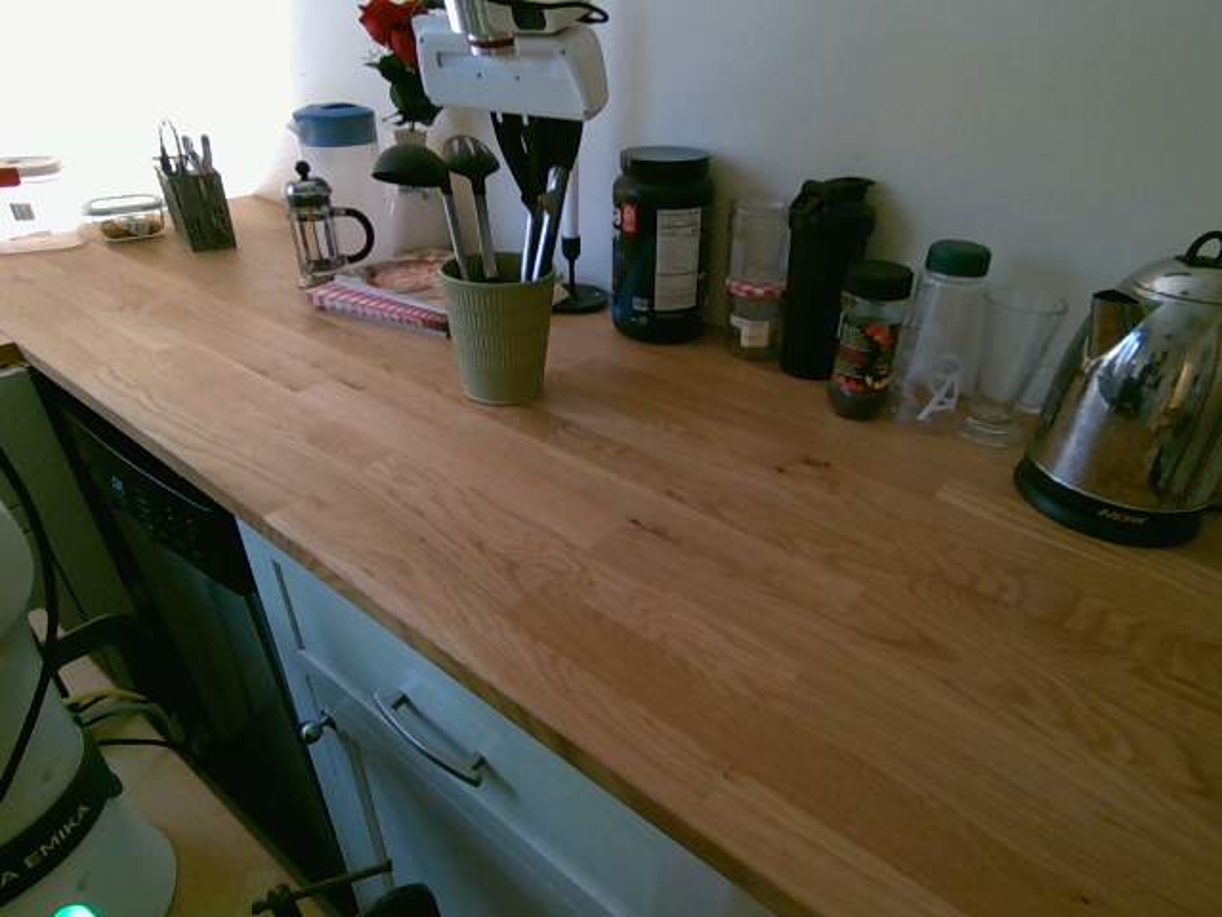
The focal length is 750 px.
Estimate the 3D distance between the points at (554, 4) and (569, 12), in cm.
1.4
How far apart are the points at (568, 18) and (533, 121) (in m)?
0.11
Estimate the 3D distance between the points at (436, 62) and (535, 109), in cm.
11.6
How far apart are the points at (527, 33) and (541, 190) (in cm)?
17.7
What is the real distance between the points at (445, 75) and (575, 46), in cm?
15.9
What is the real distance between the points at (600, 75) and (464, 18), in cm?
12.7
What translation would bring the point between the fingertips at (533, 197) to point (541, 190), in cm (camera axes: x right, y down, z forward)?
0.9, -0.6, -0.7
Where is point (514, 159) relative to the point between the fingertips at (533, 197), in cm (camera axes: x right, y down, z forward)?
-1.6, -2.7, -3.6
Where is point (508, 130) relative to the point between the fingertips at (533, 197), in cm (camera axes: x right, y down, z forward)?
-1.9, -4.8, -5.7
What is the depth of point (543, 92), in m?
0.70
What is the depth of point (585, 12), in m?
0.66
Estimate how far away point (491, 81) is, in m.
0.72
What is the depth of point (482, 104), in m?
0.74
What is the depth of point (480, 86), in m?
0.73
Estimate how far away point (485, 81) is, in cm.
72.1
